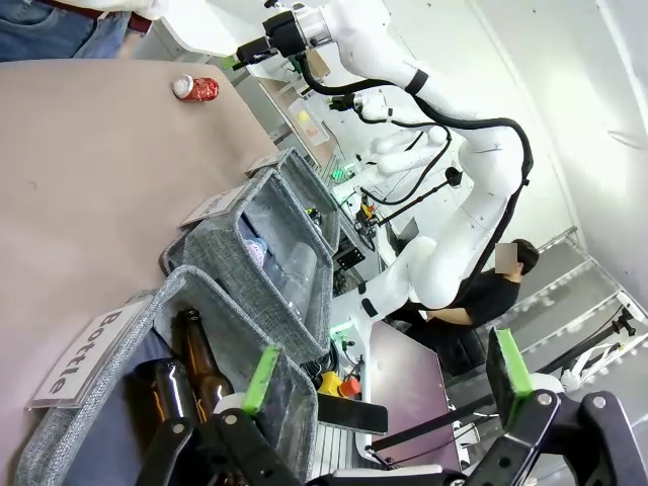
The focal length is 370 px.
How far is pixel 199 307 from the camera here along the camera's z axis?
37.8cm

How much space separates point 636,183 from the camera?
2.121 meters

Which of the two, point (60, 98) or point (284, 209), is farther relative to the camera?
point (284, 209)

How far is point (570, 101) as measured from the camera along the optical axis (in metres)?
2.433

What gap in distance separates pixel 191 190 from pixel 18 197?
30.9 cm

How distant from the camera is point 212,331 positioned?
0.391 m

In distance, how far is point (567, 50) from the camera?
6.879 feet

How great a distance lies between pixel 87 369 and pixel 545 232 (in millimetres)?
4078

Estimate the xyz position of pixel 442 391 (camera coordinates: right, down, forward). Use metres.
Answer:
(0.410, 0.493, 1.157)

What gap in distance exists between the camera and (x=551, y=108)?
2740mm

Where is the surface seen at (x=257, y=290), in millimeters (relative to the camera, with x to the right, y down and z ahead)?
(-77, 48, 420)

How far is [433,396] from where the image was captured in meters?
1.108

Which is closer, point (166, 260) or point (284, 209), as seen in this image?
point (166, 260)

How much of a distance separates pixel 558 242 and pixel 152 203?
4.124 meters

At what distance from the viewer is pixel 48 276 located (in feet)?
0.887

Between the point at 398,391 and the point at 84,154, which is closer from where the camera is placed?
the point at 84,154

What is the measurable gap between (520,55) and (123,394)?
11.910 ft

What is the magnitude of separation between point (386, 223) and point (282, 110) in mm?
1155

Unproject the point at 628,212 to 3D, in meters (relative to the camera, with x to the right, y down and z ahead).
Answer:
(2.622, -0.314, 2.371)

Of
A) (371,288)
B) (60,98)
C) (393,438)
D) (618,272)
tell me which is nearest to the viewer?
(60,98)

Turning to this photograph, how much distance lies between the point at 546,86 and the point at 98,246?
11.429 feet

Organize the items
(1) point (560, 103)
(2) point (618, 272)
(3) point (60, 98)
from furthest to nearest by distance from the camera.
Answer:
(2) point (618, 272), (1) point (560, 103), (3) point (60, 98)

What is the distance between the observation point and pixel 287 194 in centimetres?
66.7
